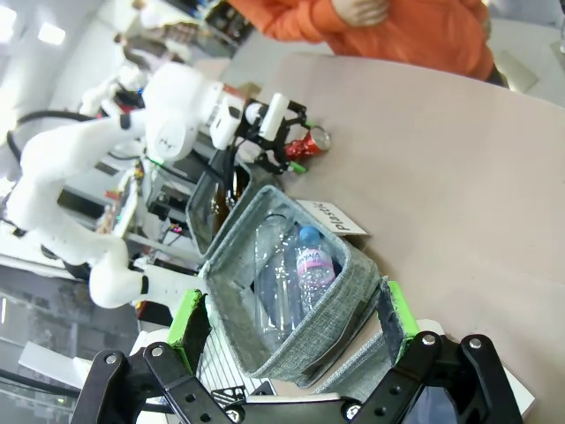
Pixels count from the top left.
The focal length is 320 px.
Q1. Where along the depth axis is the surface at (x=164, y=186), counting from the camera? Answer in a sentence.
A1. Looking through the camera, the surface at (x=164, y=186) is about 8 feet away.

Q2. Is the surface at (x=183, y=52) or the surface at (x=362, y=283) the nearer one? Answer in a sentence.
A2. In this photo, of the surface at (x=183, y=52) and the surface at (x=362, y=283), the one closer to the camera is the surface at (x=362, y=283).

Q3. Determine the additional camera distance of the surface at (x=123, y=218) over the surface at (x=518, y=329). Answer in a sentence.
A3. The front-to-back separation from the surface at (x=518, y=329) back to the surface at (x=123, y=218) is 6 feet.

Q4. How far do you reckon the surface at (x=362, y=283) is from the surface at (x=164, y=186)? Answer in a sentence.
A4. The vector from the surface at (x=362, y=283) to the surface at (x=164, y=186) has a length of 7 feet.

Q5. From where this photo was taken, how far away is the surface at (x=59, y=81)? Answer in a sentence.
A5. The image puts the surface at (x=59, y=81) at a depth of 12 feet.

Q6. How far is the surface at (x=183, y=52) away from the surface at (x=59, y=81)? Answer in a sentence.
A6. The vector from the surface at (x=183, y=52) to the surface at (x=59, y=81) has a length of 6 feet.

